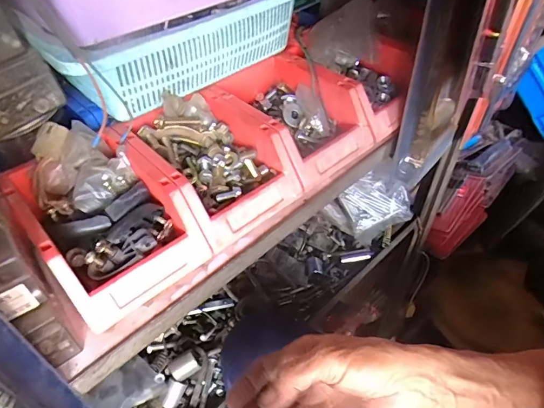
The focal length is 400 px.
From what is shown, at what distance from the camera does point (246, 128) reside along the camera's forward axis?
1.253ft

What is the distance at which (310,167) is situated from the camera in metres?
0.384

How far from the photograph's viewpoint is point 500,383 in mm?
302

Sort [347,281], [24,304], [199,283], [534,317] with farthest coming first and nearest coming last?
[534,317] > [347,281] > [199,283] > [24,304]

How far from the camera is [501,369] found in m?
0.309

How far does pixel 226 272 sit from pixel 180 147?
139 mm

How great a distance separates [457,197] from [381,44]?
51.3cm

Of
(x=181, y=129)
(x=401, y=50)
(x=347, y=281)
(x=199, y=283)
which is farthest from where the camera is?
(x=347, y=281)

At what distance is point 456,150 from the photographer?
0.671 meters

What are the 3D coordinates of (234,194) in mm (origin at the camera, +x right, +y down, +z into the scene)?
(-34, -9, 358)

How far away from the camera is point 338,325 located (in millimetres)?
852

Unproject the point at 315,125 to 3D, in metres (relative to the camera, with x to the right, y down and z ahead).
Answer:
(0.046, -0.084, 0.431)

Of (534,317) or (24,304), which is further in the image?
(534,317)

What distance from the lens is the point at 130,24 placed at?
317mm

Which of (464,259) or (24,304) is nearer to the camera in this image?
(24,304)

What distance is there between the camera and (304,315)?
59.9 centimetres

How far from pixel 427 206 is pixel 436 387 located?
20.22 inches

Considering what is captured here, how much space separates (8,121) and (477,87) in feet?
1.423

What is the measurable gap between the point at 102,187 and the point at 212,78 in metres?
0.164

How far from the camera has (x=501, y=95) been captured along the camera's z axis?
589 mm

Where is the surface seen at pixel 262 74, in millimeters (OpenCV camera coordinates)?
(-12, -157, 487)

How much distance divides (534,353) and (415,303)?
0.749m

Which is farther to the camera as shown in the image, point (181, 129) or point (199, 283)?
point (181, 129)
